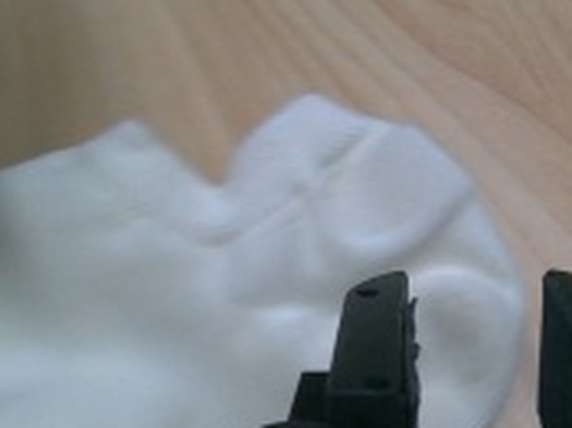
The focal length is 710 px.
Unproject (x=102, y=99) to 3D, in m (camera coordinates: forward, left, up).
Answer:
(0.184, 0.042, 0.027)

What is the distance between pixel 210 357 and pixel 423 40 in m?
0.118

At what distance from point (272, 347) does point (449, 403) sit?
3.6 cm

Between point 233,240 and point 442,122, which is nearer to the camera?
point 233,240

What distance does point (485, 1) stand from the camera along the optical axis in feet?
0.710

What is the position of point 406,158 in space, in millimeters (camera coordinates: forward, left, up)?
(156, -27, 12)

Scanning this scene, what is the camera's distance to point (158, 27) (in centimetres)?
20.1

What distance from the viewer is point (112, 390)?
0.448 feet

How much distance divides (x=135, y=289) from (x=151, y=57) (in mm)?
71

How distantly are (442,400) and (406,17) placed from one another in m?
0.121

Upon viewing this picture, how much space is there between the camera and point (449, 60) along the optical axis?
0.199 metres

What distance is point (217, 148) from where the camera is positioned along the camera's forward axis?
177mm

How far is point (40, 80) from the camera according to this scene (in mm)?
188

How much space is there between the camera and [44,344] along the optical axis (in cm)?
14.4

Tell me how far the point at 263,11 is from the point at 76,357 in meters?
0.111

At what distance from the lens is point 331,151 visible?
16.8cm

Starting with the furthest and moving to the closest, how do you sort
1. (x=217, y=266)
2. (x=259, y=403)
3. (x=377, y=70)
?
(x=377, y=70), (x=217, y=266), (x=259, y=403)

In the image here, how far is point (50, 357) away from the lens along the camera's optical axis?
0.466 feet

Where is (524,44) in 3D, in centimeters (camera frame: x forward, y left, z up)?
(20.6, -7.0, 5.0)

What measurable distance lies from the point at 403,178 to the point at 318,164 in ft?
0.077

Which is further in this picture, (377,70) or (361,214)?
(377,70)

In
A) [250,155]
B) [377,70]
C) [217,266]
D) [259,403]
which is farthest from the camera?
[377,70]

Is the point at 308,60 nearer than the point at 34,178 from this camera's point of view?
No
